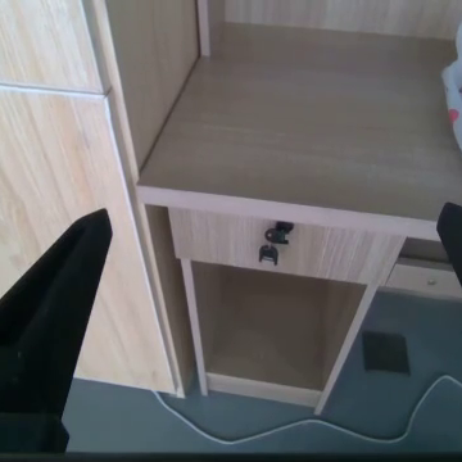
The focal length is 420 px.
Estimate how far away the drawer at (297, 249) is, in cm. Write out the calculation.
Actual size ≈ 26.1 cm
Edges: (173, 234), (378, 259)
Size in pixels = sqrt((378 - 173)^2 + (259 - 234)^2) = 207 px
Depth = focal length * actual size / size in pixels = 420 * 26.1 / 207 = 53.0 cm
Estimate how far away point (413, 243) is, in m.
0.518
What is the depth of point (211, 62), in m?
0.655
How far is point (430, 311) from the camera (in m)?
1.133
